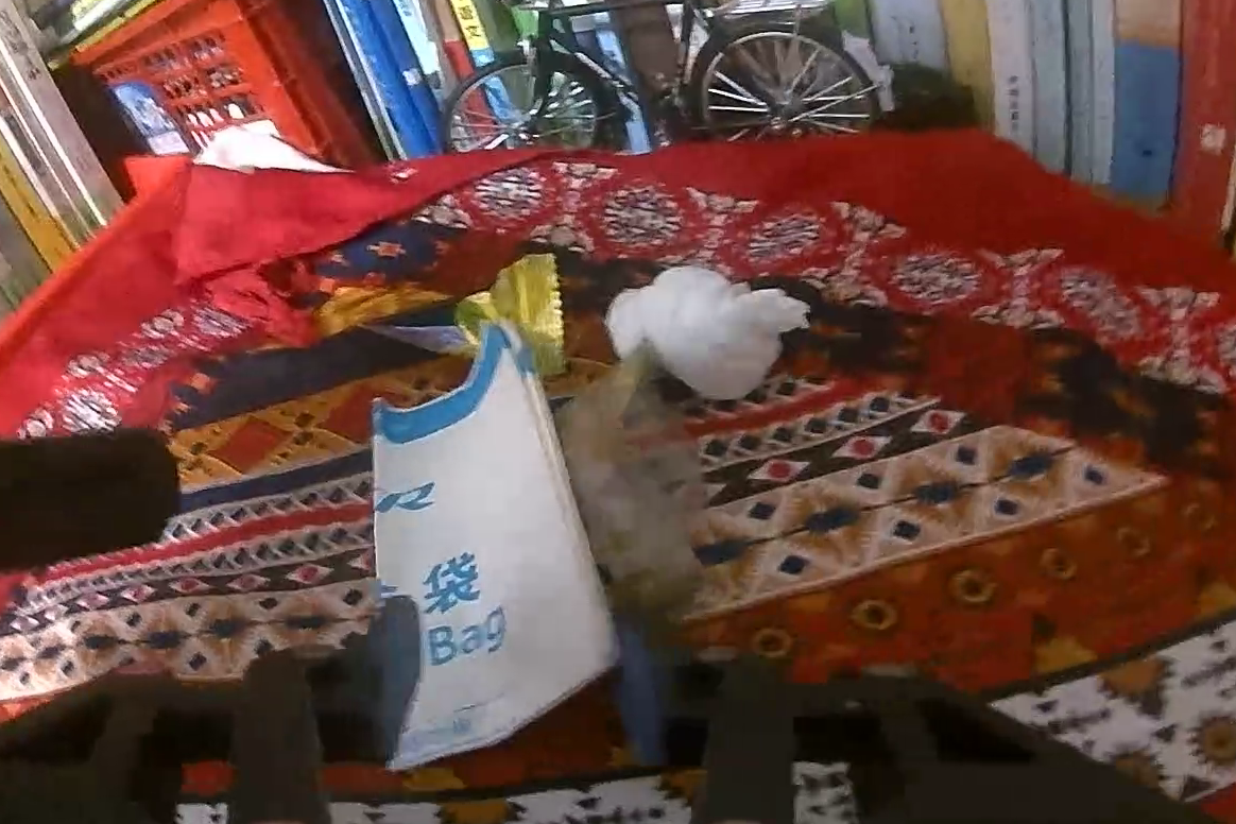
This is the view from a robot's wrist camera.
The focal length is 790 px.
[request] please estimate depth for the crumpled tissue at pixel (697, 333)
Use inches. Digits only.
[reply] 7.7
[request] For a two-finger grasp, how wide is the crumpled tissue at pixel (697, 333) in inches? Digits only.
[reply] 1.2
